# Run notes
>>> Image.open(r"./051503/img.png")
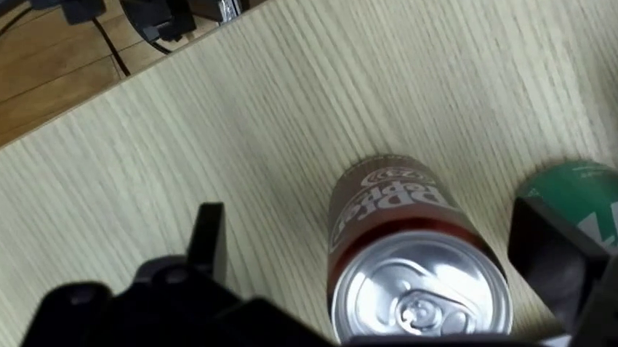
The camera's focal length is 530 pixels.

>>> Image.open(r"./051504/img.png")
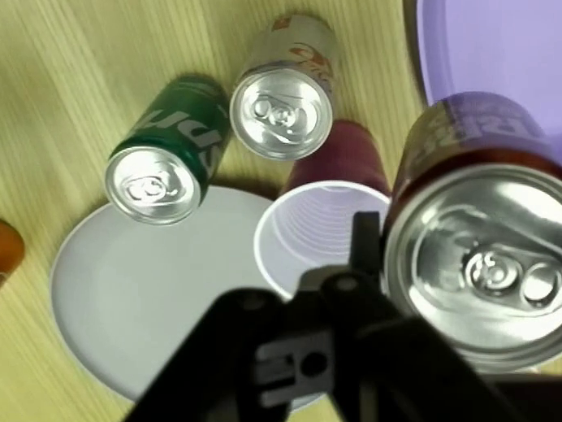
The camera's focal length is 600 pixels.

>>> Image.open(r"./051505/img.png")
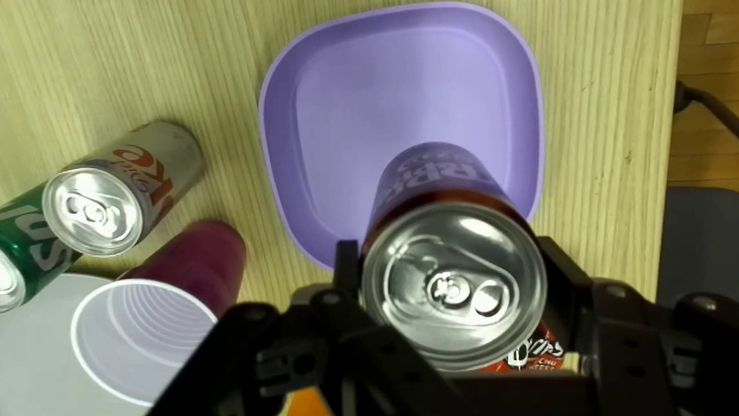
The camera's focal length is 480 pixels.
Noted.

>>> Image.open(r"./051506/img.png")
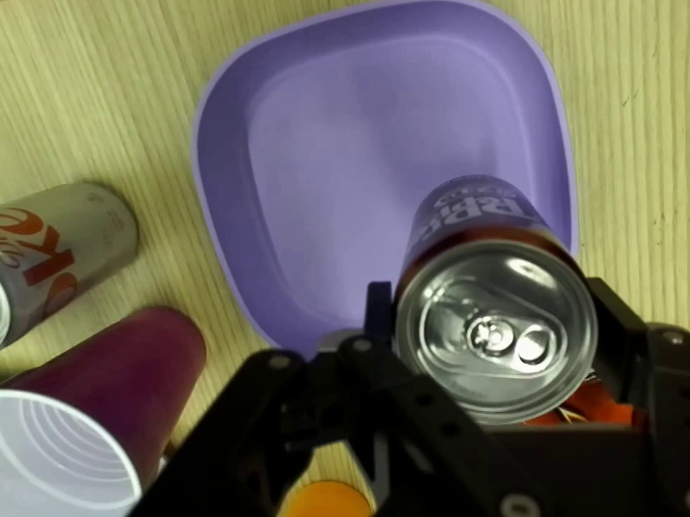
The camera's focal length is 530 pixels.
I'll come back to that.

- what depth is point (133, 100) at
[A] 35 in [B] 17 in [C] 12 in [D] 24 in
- [C]
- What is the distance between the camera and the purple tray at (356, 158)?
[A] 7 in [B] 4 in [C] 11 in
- [C]
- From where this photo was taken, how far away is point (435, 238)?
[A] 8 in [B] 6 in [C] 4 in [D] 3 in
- [B]
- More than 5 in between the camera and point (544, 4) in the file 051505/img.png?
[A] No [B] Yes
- [B]
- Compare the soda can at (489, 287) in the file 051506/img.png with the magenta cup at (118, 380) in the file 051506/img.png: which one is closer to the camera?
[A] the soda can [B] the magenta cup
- [A]
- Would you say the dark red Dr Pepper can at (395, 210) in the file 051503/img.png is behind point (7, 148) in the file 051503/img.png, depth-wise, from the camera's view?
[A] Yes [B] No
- [B]
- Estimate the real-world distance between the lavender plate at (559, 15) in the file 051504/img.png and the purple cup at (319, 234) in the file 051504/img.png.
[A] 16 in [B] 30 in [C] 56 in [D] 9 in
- [D]
